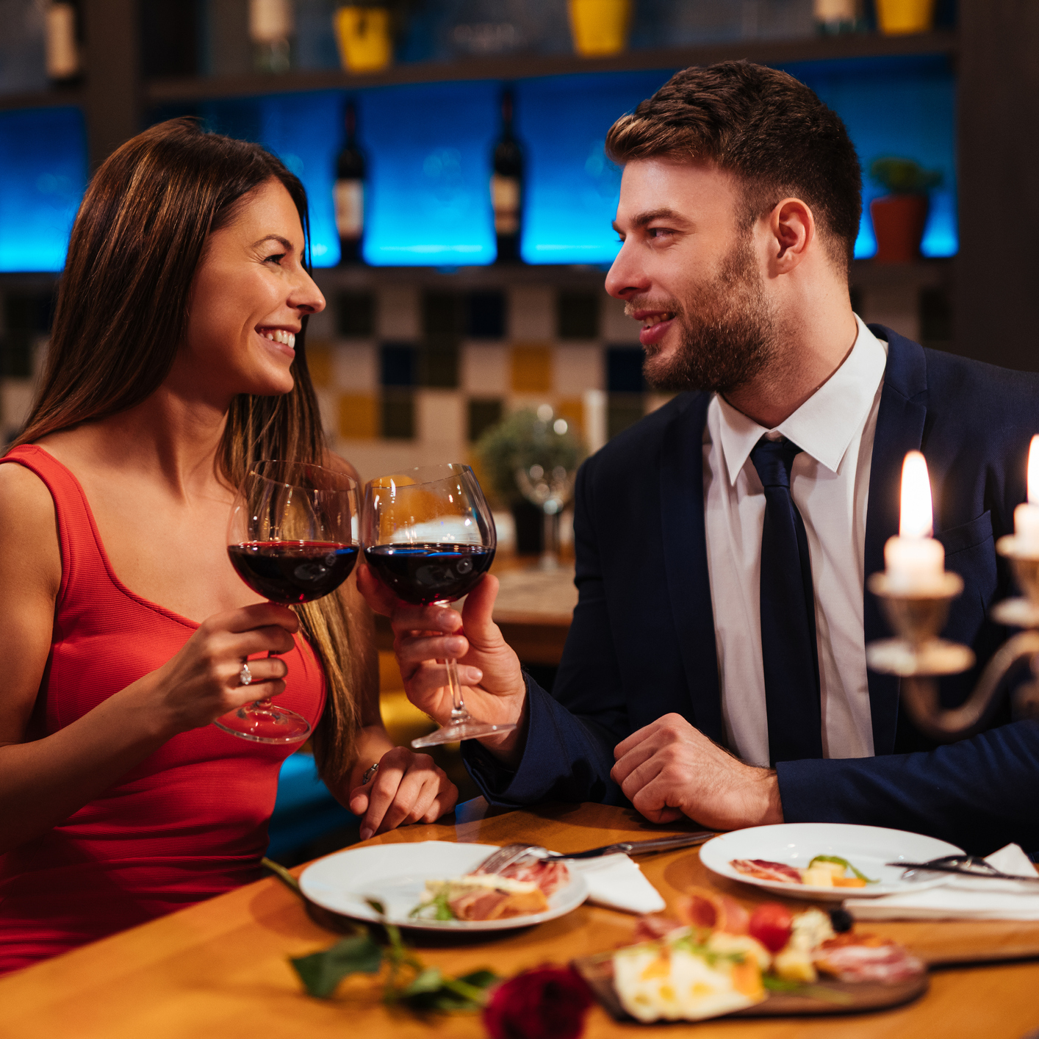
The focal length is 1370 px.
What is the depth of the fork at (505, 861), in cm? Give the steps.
Edge pixels: (471, 875), (531, 845)
Physical size across the view: about 5.6 cm
Size in pixels = sqrt((531 - 471)^2 + (875 - 845)^2) = 67 px
Distance from the camera = focal length * physical size / size in pixels = 1370 * 5.6 / 67 = 114.5 cm
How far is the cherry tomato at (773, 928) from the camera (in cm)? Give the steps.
Edge pixels: (752, 910), (788, 941)
Physical size across the view: about 3.1 cm
Size in pixels = sqrt((788 - 752)^2 + (941 - 910)^2) = 48 px
Distance from the camera = focal length * physical size / size in pixels = 1370 * 3.1 / 48 = 88.5 cm
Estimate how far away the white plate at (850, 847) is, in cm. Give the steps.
Edge pixels: (699, 850), (960, 850)
Physical size across the view: about 21.9 cm
Size in pixels = 960 - 699 = 261 px
Distance from the camera = focal length * physical size / size in pixels = 1370 * 21.9 / 261 = 115.0 cm
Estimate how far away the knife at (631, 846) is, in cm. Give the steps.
Edge pixels: (543, 858), (719, 833)
Physical size across the view: about 15.3 cm
Size in pixels = sqrt((719 - 543)^2 + (858 - 833)^2) = 178 px
Distance from the camera = focal length * physical size / size in pixels = 1370 * 15.3 / 178 = 117.8 cm
